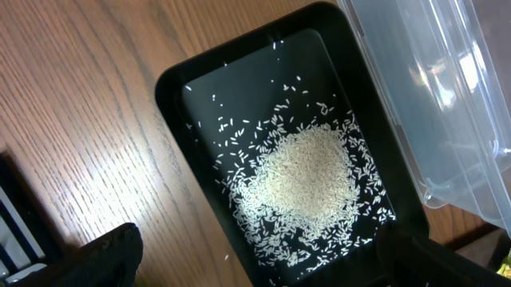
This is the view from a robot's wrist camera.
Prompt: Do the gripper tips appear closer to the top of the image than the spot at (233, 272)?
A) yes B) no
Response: A) yes

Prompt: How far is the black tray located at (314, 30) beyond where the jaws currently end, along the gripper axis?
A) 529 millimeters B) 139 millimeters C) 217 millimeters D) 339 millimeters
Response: C) 217 millimeters

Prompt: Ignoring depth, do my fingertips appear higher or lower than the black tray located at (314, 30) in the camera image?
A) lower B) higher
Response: A) lower

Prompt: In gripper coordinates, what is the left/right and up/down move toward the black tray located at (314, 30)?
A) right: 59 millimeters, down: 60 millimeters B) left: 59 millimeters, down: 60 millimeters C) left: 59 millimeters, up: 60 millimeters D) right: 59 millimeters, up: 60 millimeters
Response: D) right: 59 millimeters, up: 60 millimeters

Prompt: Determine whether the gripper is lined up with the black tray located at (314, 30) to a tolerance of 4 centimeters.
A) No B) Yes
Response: A) No

